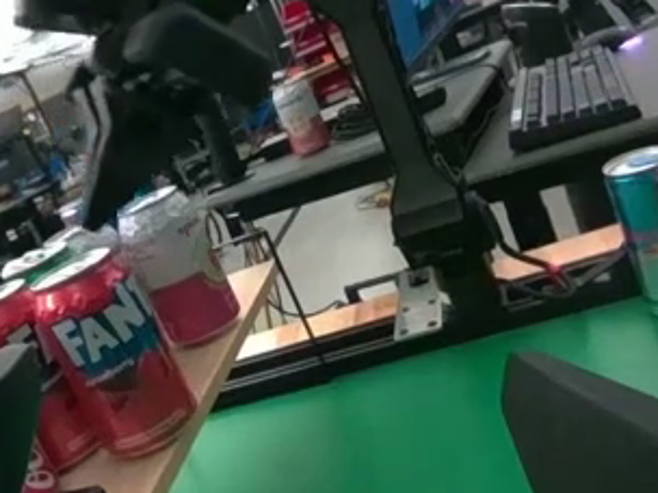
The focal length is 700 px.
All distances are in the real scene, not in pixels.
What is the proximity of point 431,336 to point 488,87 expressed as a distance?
0.621 metres

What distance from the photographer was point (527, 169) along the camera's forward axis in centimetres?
96.6

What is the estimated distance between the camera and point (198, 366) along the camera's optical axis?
51.7cm

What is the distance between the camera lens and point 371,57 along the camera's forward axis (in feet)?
2.144

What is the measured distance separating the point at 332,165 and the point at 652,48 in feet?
1.903

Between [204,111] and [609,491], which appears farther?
[204,111]

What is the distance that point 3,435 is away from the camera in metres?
0.085

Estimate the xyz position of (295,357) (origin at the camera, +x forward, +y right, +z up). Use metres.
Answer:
(0.793, -0.041, -0.125)

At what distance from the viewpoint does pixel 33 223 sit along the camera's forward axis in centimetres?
374.8

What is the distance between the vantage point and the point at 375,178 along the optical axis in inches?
42.60

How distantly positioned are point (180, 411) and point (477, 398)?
0.949 ft

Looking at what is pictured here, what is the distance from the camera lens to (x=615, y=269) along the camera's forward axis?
683 mm

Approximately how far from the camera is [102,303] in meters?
0.393

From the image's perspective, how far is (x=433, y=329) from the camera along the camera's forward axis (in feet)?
2.371

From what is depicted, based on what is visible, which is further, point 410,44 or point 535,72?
point 535,72

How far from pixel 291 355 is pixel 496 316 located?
227 millimetres

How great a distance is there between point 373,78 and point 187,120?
0.341 meters

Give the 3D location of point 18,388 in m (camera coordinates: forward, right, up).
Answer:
(0.090, -0.043, -0.020)

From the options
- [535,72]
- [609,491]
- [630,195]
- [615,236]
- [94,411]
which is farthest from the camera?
[535,72]

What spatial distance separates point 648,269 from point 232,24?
1.375ft

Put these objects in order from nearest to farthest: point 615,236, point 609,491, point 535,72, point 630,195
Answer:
1. point 609,491
2. point 630,195
3. point 615,236
4. point 535,72

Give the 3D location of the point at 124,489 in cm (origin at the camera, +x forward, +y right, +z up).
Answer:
(38.7, -11.8, -14.0)

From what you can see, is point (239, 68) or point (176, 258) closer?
point (239, 68)
